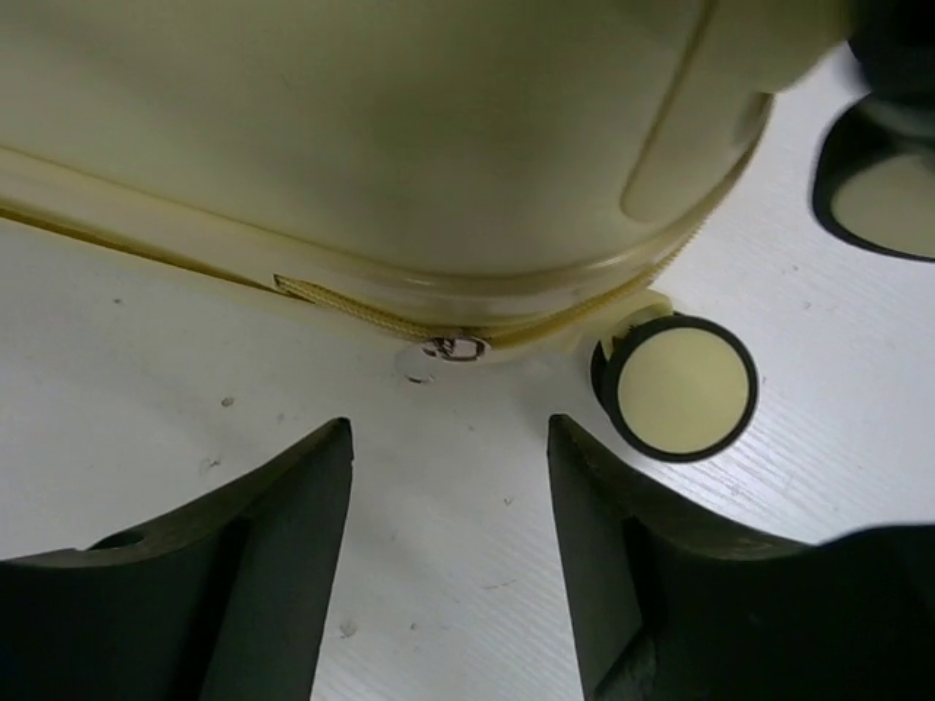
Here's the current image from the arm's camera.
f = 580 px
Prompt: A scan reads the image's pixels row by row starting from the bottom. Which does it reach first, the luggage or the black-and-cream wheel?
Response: the black-and-cream wheel

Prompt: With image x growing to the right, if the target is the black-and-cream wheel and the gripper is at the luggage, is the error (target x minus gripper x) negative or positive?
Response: positive

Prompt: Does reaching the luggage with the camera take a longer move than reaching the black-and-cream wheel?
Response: no

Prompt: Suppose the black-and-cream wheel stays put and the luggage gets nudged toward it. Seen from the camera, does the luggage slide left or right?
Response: right

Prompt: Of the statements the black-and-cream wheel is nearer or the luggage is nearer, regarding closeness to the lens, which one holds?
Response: the luggage is nearer

